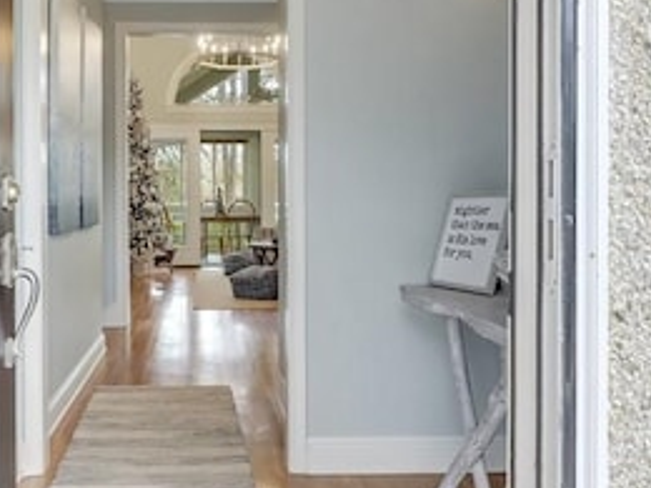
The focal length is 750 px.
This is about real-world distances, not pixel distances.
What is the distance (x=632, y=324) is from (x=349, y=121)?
2.01 meters

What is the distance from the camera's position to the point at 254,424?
352 centimetres

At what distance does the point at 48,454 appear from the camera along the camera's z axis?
2.87 m

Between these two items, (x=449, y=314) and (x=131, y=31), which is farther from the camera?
(x=131, y=31)

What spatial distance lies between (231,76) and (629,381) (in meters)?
11.3

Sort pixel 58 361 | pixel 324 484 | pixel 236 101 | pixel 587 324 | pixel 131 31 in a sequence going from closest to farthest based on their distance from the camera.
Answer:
pixel 587 324
pixel 324 484
pixel 58 361
pixel 131 31
pixel 236 101

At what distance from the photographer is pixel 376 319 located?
114 inches

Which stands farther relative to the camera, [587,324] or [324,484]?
[324,484]

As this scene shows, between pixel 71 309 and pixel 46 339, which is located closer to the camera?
pixel 46 339

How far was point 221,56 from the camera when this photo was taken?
10577 mm

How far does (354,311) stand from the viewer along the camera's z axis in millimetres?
2878

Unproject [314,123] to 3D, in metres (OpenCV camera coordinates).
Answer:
(-0.05, -0.46, 2.82)

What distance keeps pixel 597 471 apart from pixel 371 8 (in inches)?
87.6

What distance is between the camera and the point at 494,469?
3014 millimetres

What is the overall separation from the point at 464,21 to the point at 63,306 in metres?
2.21

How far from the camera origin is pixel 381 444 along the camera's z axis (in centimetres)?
291

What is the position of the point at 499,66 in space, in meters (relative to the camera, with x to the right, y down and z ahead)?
(0.64, -0.68, 2.92)

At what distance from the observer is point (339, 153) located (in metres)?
2.85

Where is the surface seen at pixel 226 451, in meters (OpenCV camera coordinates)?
(-0.42, 0.84, 3.07)

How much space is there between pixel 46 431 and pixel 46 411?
8cm

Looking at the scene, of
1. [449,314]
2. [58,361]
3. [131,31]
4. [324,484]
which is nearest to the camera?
[449,314]

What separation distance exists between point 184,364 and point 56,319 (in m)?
1.54

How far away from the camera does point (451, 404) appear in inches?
117
